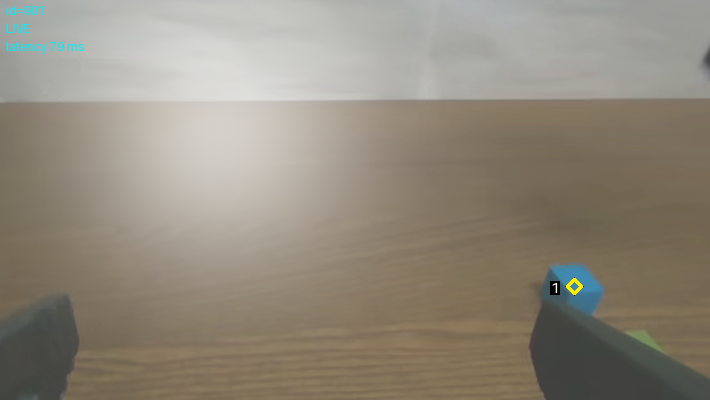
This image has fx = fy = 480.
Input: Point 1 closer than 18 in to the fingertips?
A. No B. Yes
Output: B. Yes
